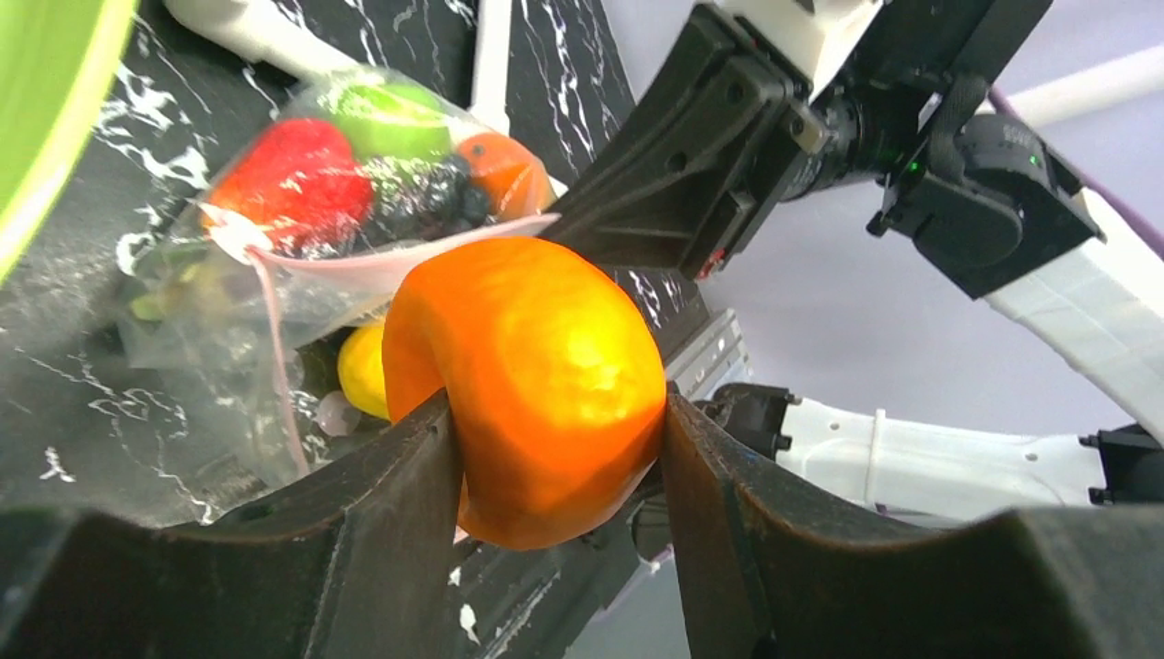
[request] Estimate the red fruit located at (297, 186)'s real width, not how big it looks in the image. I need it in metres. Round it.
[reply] 0.06 metres
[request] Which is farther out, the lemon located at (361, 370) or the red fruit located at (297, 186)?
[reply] The lemon
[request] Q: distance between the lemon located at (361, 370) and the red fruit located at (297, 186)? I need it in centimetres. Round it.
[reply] 10 centimetres
